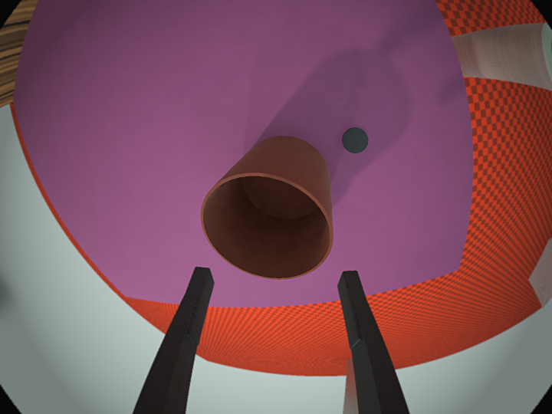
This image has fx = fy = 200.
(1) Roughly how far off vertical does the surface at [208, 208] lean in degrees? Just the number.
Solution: 0
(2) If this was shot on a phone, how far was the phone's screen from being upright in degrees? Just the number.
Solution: 55
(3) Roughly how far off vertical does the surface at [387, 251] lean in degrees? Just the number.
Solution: 90
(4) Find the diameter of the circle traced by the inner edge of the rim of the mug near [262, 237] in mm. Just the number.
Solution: 85
